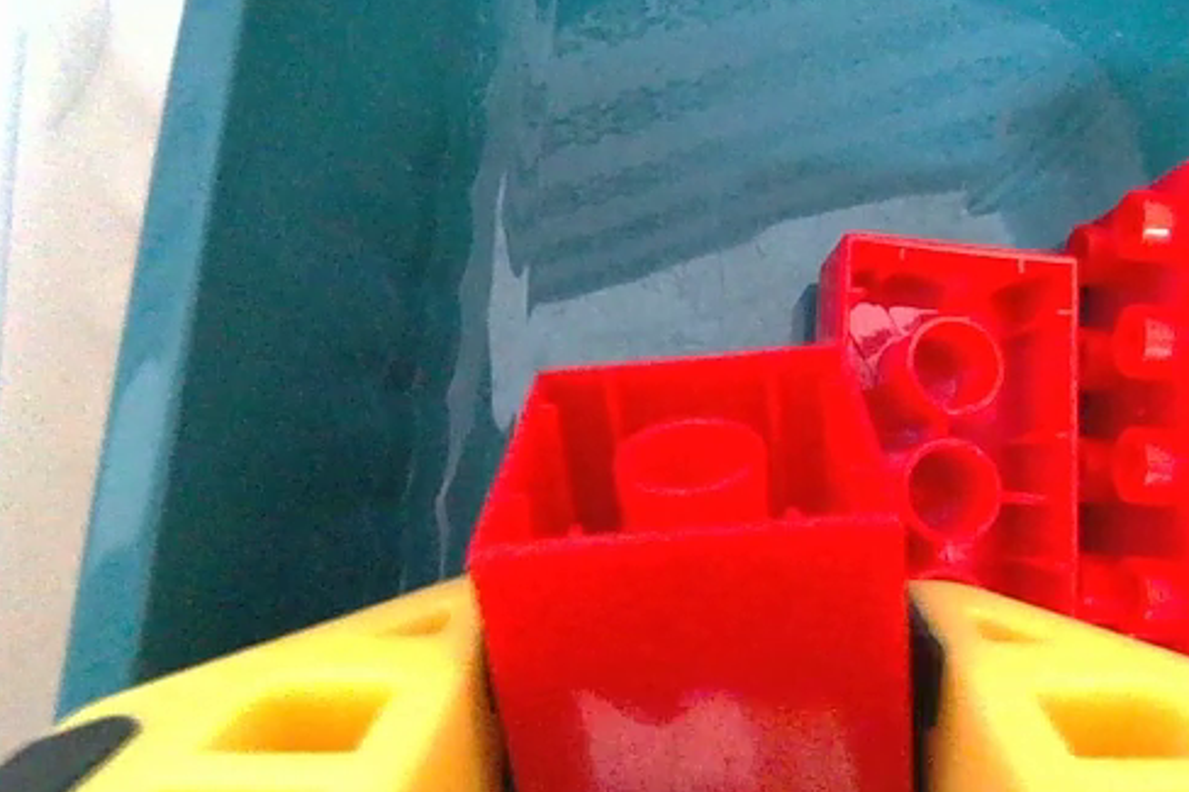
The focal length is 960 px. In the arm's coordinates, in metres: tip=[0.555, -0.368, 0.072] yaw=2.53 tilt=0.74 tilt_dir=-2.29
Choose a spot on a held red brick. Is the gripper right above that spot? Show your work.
Held red brick: pixel (676, 500)
Spot straight below the gripper: (715, 626)
Error right in the picture: about -0.005 m
Error up in the picture: about 0.011 m
Picture right, in the arm's axes = (cos(yaw), sin(yaw)) = (cos(2.53), sin(2.53)) = (-0.819, 0.574)
Picture up, in the arm's axes = (-sin(yaw), cos(yaw)) = (-0.574, -0.819)
Move = error right * picture right + error up * picture up = -0.005 * (-0.819, 0.574) + 0.011 * (-0.574, -0.819) = (-0.002, -0.012) m
Goal = tip + move = (0.555, -0.368) + (-0.002, -0.012) = (0.553, -0.380) m
Length of the move = sqrt((-0.002)^2 + (-0.012)^2) = 0.012 m
Lined up (within 0.02 m)? 0.012 < 0.02, so yes
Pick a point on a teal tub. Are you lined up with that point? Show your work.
Teal tub: pixel (310, 74)
Spot straight below the gripper: (715, 626)
Error right in the picture: about -0.043 m
Error up in the picture: about 0.055 m
Picture right, in the arm's axes = (cos(yaw), sin(yaw)) = (cos(2.53), sin(2.53)) = (-0.819, 0.574)
Picture up, in the arm's axes = (-sin(yaw), cos(yaw)) = (-0.574, -0.819)
Move = error right * picture right + error up * picture up = -0.043 * (-0.819, 0.574) + 0.055 * (-0.574, -0.819) = (0.004, -0.070) m
Goal = tip + move = (0.555, -0.368) + (0.004, -0.070) = (0.559, -0.438) m
Length of the move = sqrt(0.004^2 + (-0.070)^2) = 0.070 m
Lined up (within 0.02 m)? 0.070 >= 0.02, so no
